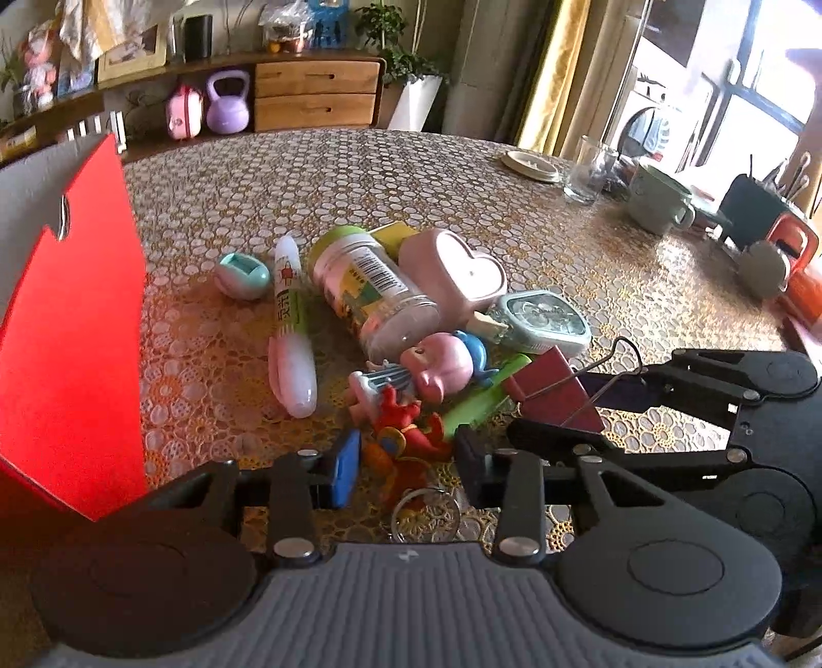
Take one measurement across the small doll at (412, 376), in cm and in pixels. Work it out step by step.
Real span: about 7.2 cm
Endpoints: (347, 401), (485, 350)
Span in the image = sqrt((485 - 347)^2 + (401 - 350)^2) = 147 px
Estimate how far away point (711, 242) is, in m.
0.487
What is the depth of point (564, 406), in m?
0.174
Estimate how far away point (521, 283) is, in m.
0.280
